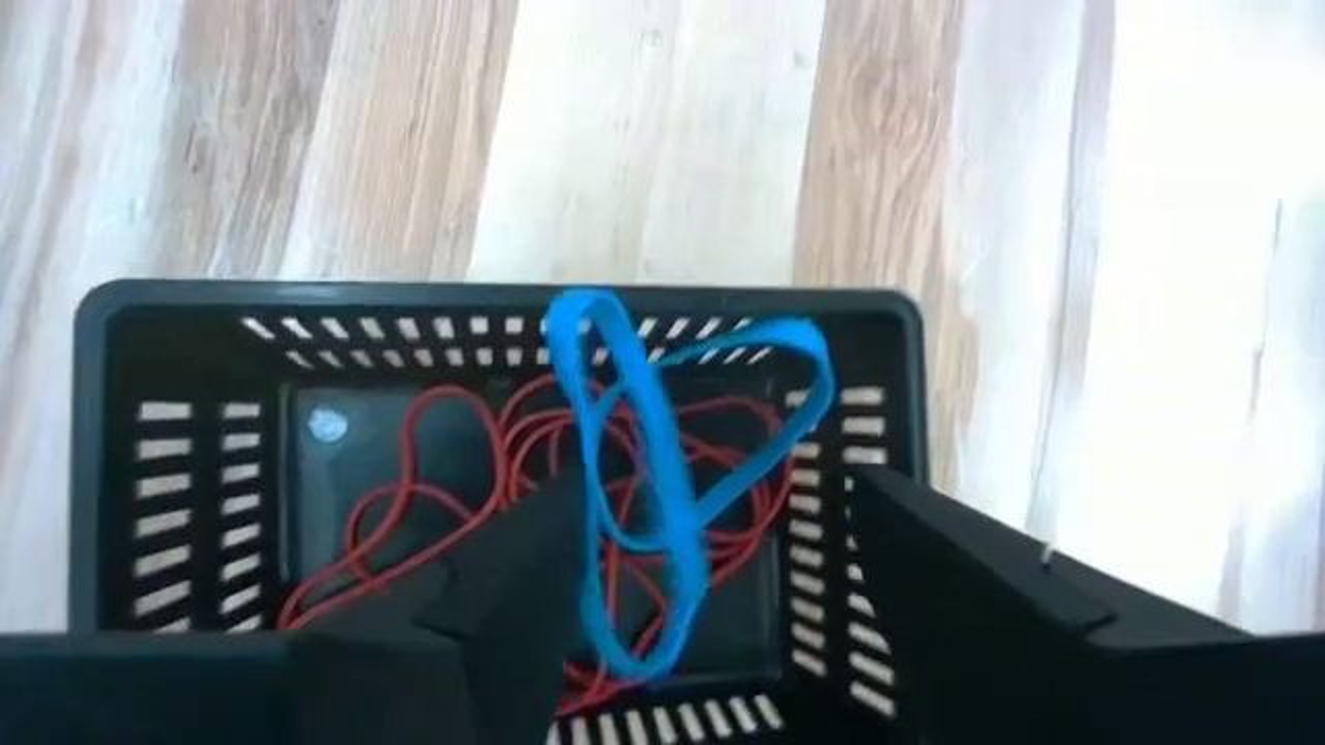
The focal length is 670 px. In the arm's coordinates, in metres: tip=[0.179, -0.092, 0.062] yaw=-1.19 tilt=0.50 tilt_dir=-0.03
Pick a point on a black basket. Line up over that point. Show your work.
Black basket: pixel (187, 448)
Spot straight below the gripper: (652, 479)
Offset right in the picture ≈ -0.098 m
Offset up in the picture ≈ 0.008 m
Picture right, in the arm's axes = (cos(yaw), sin(yaw)) = (cos(-1.19), sin(-1.19)) = (0.372, -0.928)
Picture up, in the arm's axes = (-sin(yaw), cos(yaw)) = (0.928, 0.372)
Move = offset right × picture right + offset up × picture up = -0.098 × (0.372, -0.928) + 0.008 × (0.928, 0.372) = (-0.029, 0.094) m
Target = tip + move = (0.179, -0.092) + (-0.029, 0.094) = (0.150, 0.002) m
Distance to move = √((-0.029)² + 0.094²) = 0.098 m
Lined up before moving (within 0.02 m)? 0.098 ≥ 0.02, so no
